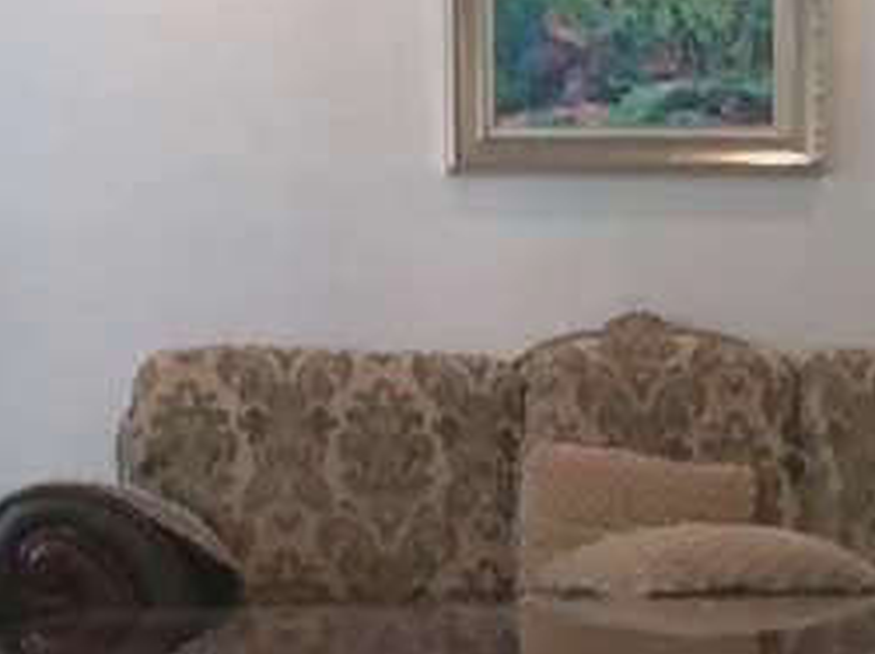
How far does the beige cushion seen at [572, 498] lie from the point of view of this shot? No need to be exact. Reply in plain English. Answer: Approximately 2487 millimetres.
